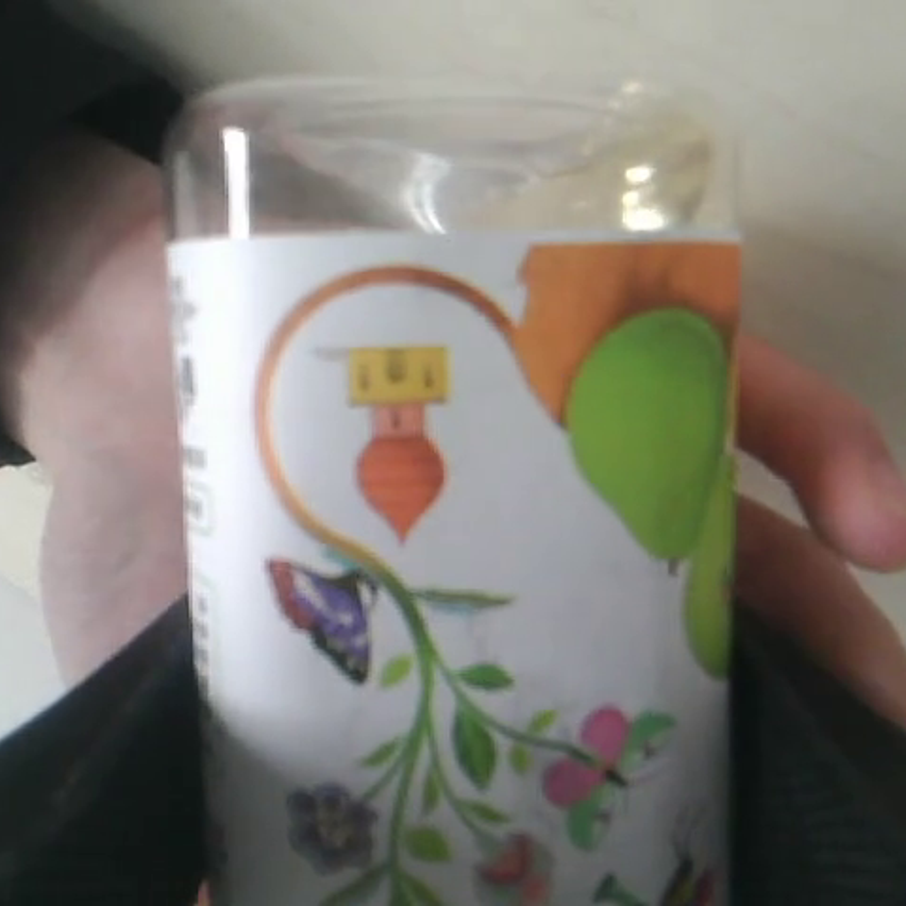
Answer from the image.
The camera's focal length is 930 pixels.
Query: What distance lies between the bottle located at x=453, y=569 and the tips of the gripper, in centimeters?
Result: Approximately 4.7 cm.
